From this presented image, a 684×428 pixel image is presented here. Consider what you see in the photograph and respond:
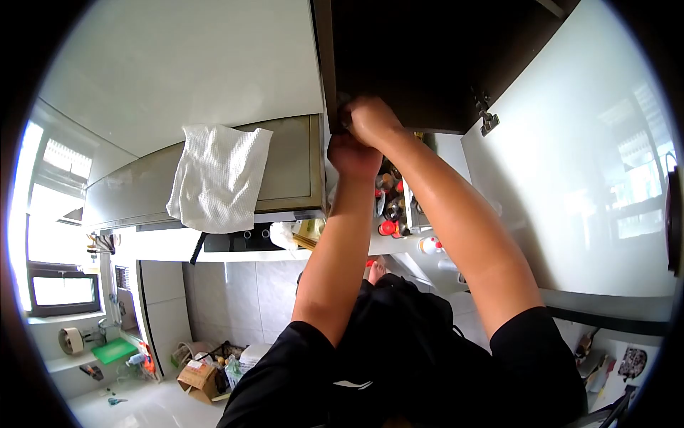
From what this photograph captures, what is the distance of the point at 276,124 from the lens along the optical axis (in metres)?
0.321

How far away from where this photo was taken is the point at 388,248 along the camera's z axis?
3.581 ft

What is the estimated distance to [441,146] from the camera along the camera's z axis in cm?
64.0

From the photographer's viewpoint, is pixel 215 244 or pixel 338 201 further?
pixel 215 244

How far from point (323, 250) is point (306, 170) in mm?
135

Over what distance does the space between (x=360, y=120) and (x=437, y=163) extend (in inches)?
5.47

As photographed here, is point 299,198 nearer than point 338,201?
Yes

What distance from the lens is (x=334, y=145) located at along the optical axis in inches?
16.25

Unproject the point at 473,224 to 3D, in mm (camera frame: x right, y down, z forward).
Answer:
(160, 4, 248)

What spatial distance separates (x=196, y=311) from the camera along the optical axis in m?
1.538

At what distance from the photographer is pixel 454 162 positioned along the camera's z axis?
2.067 ft

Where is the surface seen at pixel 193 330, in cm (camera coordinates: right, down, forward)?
(-141.0, 99.2, 142.7)

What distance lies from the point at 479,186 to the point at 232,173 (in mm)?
461

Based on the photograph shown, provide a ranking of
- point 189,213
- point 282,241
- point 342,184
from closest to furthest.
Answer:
point 189,213 → point 342,184 → point 282,241

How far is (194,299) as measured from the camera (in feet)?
5.134

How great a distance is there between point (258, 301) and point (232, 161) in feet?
5.515

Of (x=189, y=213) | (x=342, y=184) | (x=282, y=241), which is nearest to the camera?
(x=189, y=213)

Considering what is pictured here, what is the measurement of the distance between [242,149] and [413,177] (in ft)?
0.870

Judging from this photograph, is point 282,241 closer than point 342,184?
No

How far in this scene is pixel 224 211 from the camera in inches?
11.69

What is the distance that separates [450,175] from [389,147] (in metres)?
0.101

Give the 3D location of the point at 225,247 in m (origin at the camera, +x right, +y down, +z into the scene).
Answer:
(-0.736, 0.154, 1.150)

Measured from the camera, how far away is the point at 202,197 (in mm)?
296
